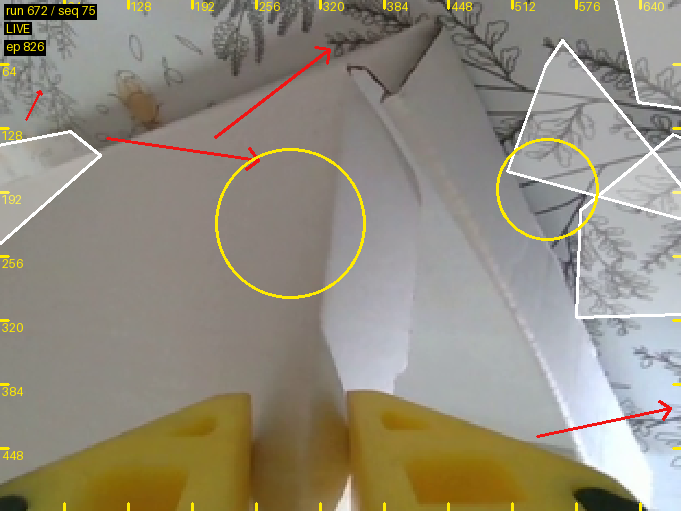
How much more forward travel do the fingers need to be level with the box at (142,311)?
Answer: Approx. 0.041m.
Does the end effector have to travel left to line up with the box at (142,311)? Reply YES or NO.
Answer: YES.
